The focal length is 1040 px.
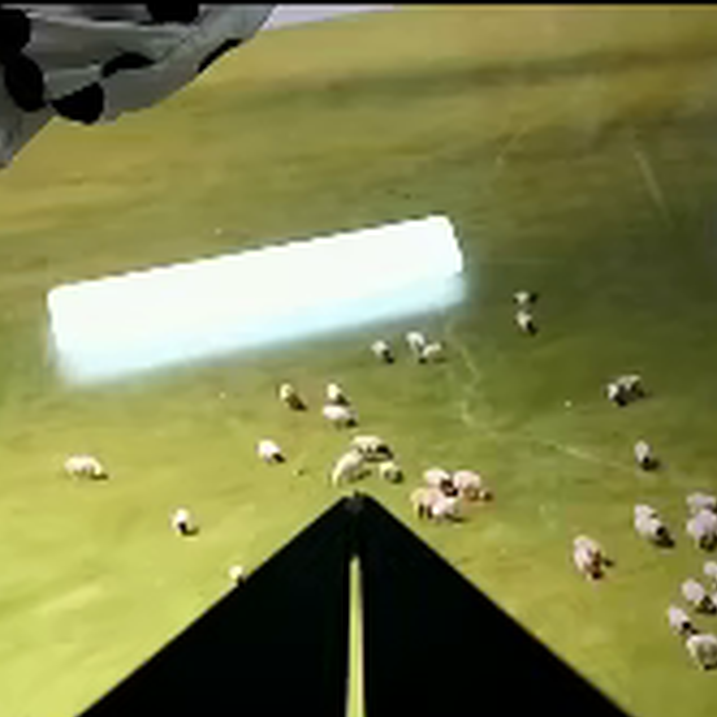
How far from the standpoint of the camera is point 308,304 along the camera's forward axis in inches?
20.36

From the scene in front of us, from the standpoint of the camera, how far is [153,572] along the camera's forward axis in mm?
428

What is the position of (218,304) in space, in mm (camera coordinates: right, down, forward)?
(-69, -27, 510)

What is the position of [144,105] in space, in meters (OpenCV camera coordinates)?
(-0.108, -0.128, 0.525)

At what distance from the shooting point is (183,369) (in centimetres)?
48.6

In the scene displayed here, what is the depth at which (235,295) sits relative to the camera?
514 mm

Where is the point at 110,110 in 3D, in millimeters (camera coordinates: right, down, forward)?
(-124, -124, 515)

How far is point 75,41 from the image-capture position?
48.3 cm

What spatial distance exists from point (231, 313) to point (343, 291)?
58 mm

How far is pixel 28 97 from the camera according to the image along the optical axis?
20.21 inches

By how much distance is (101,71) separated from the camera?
49.9 cm

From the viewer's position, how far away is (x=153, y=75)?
511mm

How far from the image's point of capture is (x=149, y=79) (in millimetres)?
513
